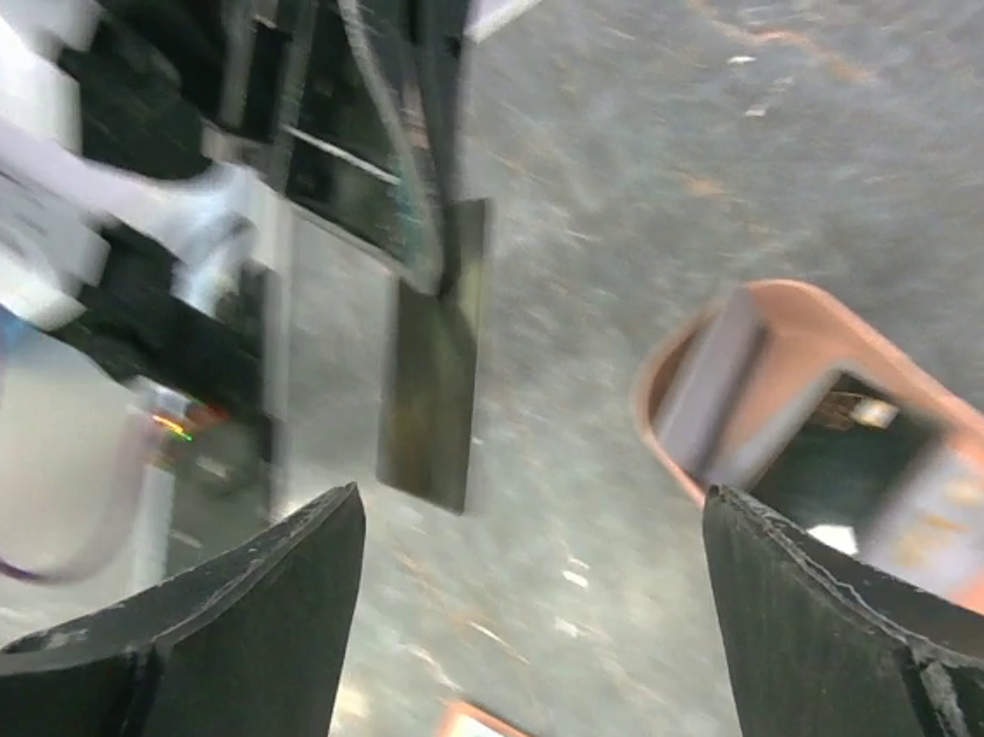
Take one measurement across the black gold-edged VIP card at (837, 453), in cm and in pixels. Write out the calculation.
Actual size ≈ 4.7 cm
Edges: (803, 427), (893, 495)
Size in pixels = √((893 − 803)² + (495 − 427)²) = 113 px
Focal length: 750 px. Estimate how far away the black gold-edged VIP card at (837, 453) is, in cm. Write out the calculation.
Distance from the camera = focal length × actual size / size in pixels = 750 × 4.7 / 113 = 31.2 cm
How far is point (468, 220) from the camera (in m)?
0.212
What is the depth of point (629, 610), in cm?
35.8
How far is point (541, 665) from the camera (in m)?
0.369
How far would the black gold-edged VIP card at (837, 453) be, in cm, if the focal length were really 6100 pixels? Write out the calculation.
Distance from the camera = focal length × actual size / size in pixels = 6100 × 4.7 / 113 = 253.7 cm
